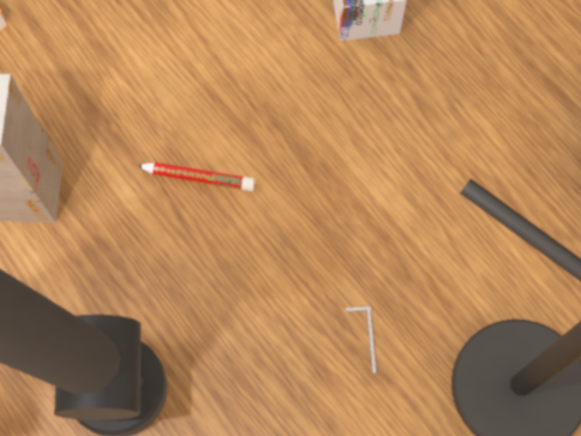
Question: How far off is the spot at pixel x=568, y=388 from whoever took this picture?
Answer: 1.002 m

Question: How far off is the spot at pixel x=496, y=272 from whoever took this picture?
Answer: 1.056 m

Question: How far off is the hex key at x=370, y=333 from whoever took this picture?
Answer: 1.030 m

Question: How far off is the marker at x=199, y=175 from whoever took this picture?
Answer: 1.077 m

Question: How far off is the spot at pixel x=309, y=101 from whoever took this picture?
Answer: 1.121 m

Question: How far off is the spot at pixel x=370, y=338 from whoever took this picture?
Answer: 1.028 m

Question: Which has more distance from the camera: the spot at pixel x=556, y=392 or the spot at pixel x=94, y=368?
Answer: the spot at pixel x=556, y=392

